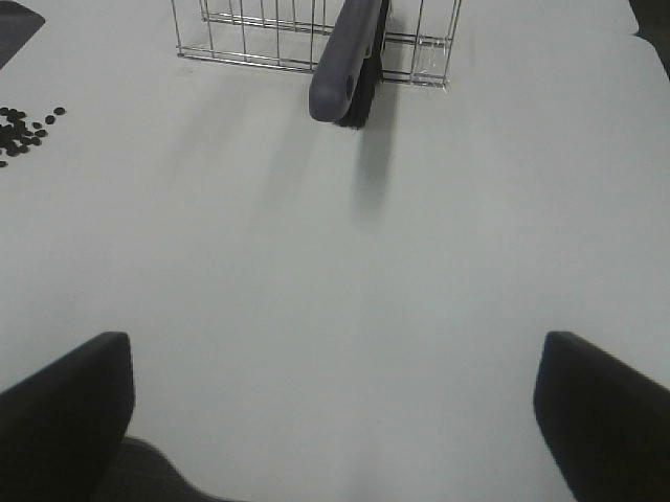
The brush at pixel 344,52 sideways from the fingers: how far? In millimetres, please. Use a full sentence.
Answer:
The left/right displacement of the brush at pixel 344,52 relative to the tool tip is 13 mm right.
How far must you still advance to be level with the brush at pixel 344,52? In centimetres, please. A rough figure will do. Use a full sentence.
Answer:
The remaining forward travel before the fingers are even with the brush at pixel 344,52 is 28 cm.
